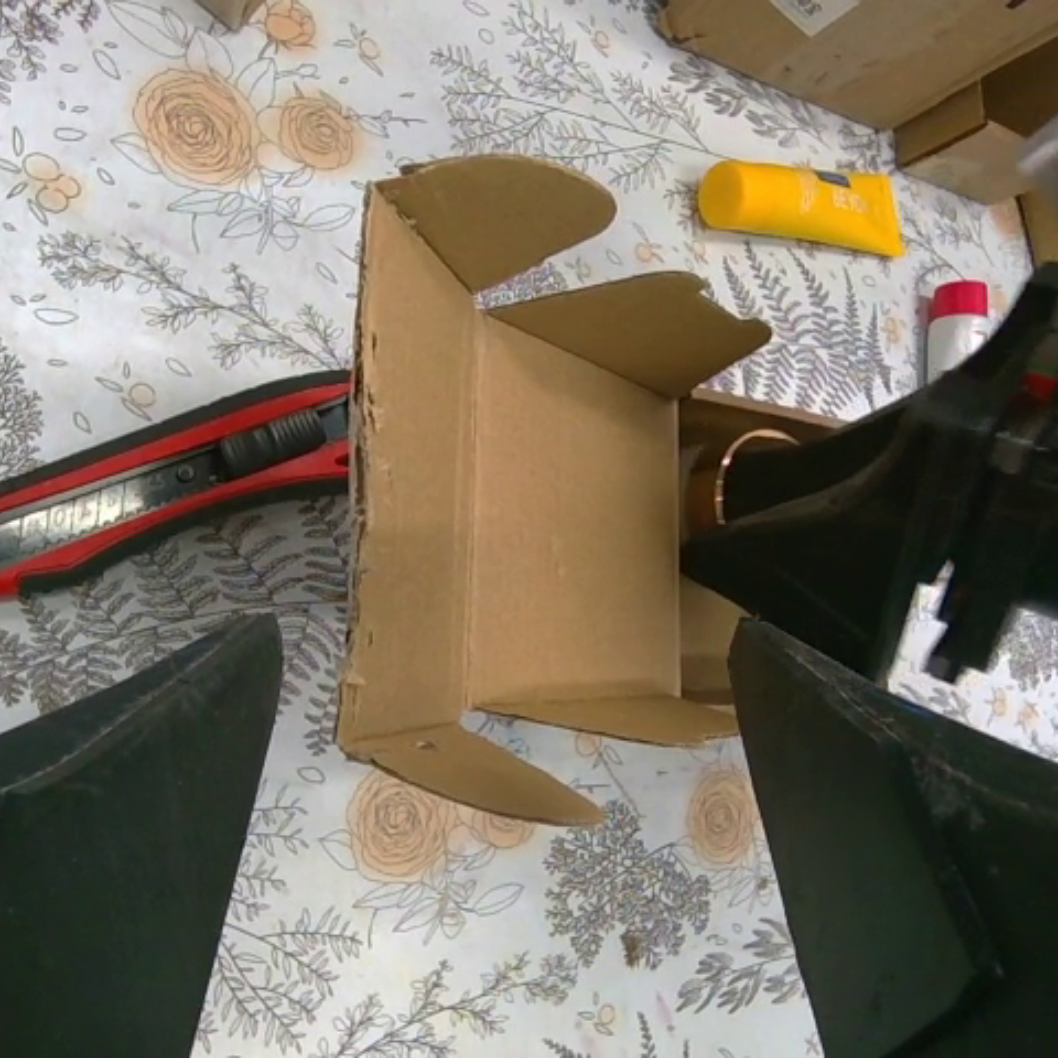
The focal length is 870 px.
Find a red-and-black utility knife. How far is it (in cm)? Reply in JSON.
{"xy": [42, 530], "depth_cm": 23.0}
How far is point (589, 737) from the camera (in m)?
0.33
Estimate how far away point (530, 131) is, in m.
0.35
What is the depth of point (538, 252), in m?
0.20
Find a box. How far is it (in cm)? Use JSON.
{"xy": [514, 474], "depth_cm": 22.2}
